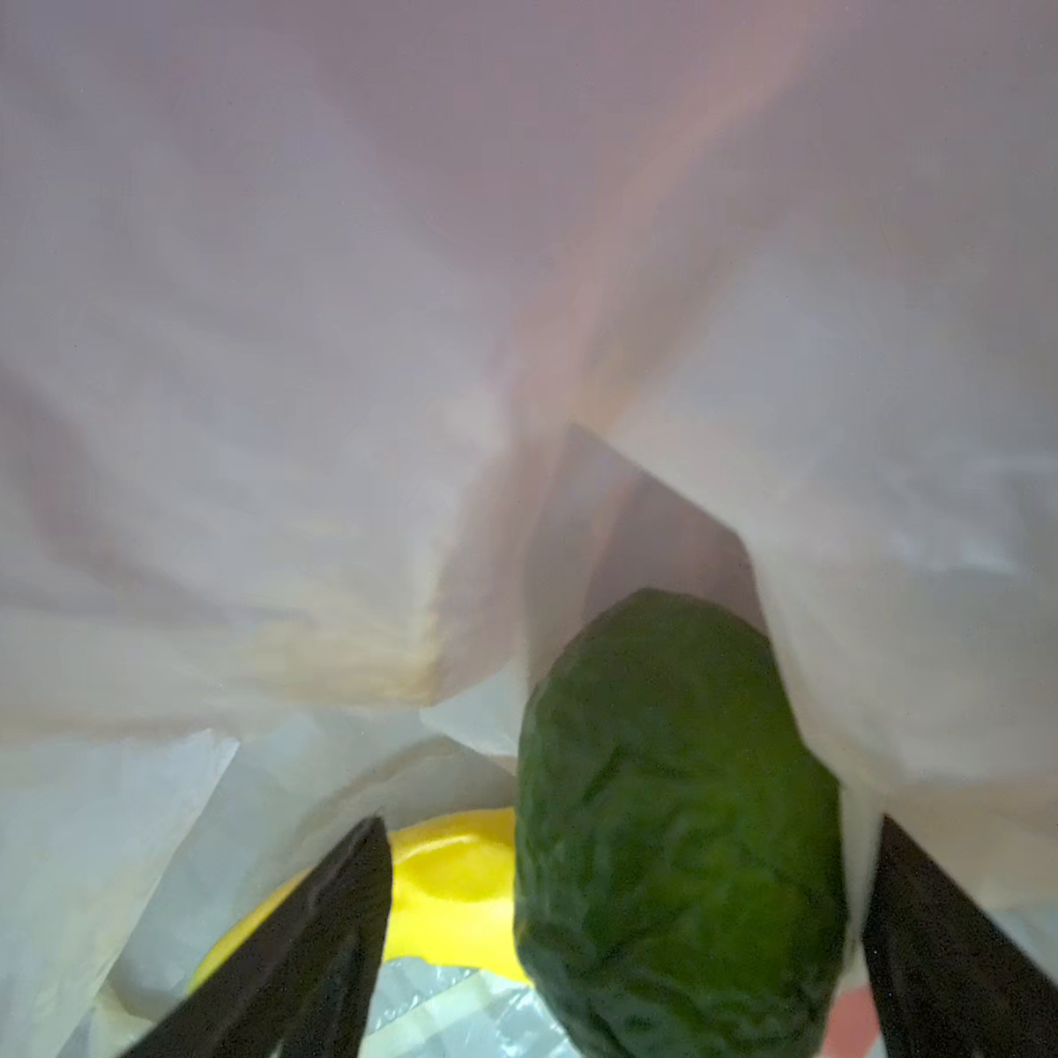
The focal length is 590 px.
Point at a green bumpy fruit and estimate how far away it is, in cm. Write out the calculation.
Pixel: (679, 802)
Edge pixels: (517, 824), (838, 824)
Size in pixels = 838 − 517 = 321 px
Real size ≈ 4.8 cm
Depth = focal length × real size / size in pixels = 590 × 4.8 / 321 = 8.8 cm
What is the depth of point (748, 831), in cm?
8.0
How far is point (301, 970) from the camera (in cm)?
7.2
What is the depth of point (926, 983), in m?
0.072
